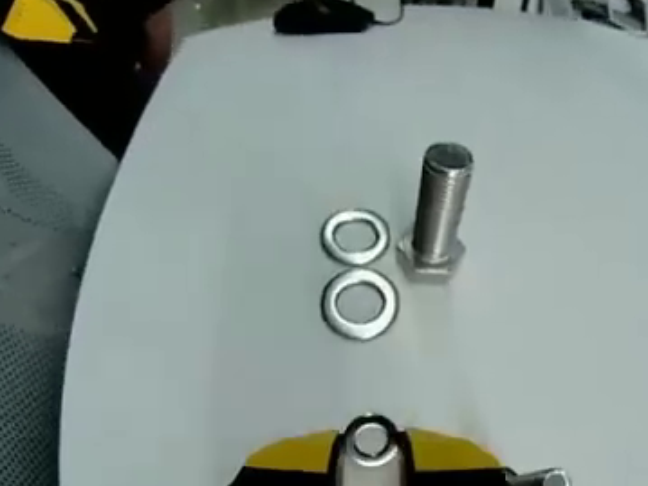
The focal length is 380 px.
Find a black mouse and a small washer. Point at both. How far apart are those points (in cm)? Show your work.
Black mouse: at (318, 15), depth ≈ 34.5 cm
Small washer: at (351, 217), depth ≈ 20.6 cm
Gap in the image plane ≈ 24.2 cm
Depth gap = 34.5 - 20.6 = 13.9 cm
Total distance = √(gap in the image plane² + depth gap²) = √(24.2² + 13.9²) = 27.9 cm
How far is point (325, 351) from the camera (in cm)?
16.5
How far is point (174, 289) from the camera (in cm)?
18.4
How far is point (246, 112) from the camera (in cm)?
27.4
